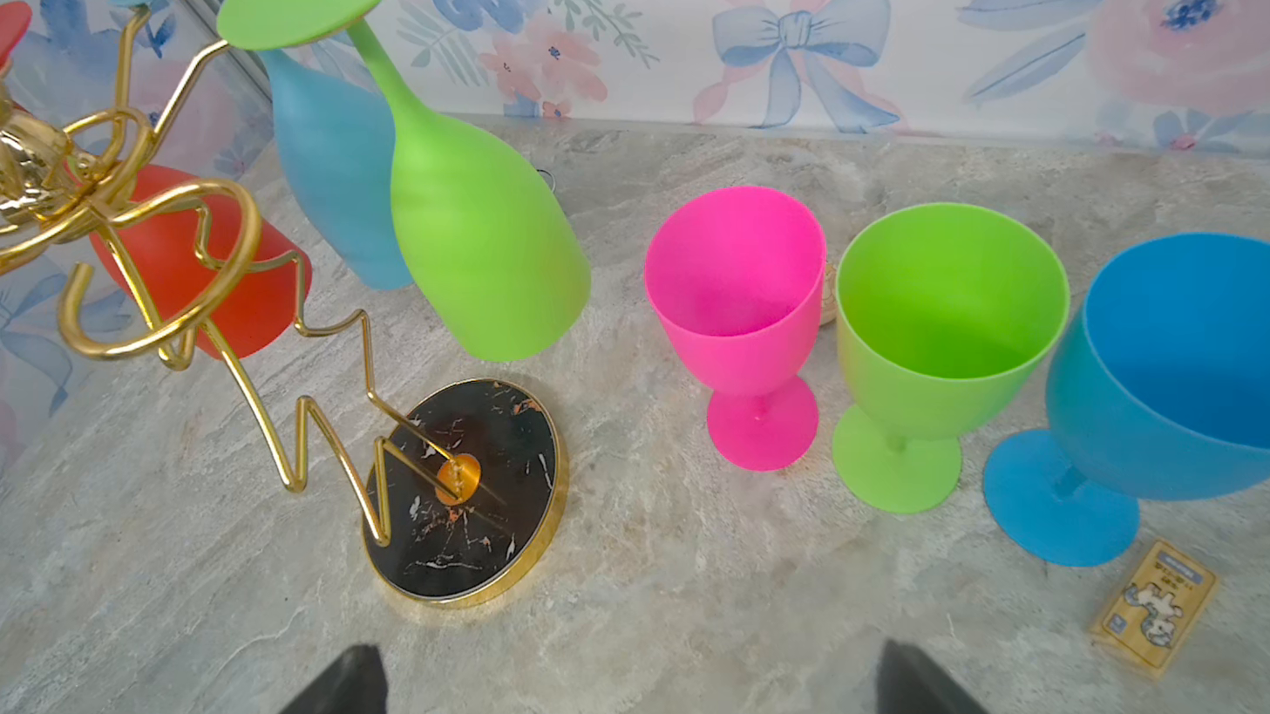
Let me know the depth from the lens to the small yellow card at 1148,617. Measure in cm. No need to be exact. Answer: 29 centimetres
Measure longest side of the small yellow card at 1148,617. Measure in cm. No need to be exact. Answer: 6 centimetres
